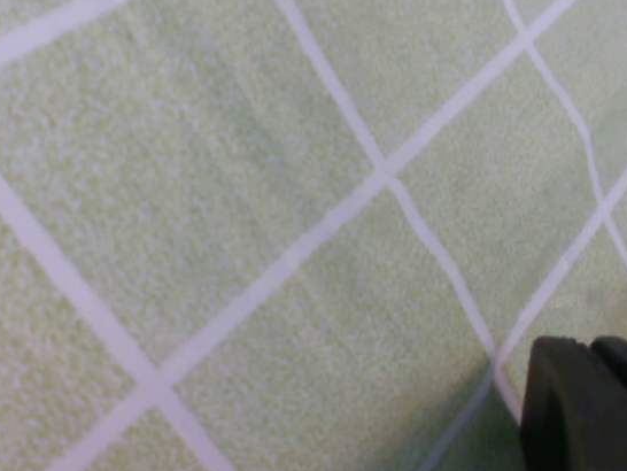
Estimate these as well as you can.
Seen from the camera, the point at (x=366, y=325) lies at a depth of 10.0 cm.
Between the point at (x=453, y=66) and the point at (x=74, y=74), the lens is nearest to the point at (x=74, y=74).
Looking at the point at (x=622, y=41) and the point at (x=148, y=268), the camera sits closer to the point at (x=148, y=268).
Measured from the camera, the farther of the point at (x=76, y=371) and the point at (x=372, y=139) is the point at (x=372, y=139).
The direct distance between the point at (x=76, y=371) and the point at (x=622, y=41) works out to 13.2 cm.
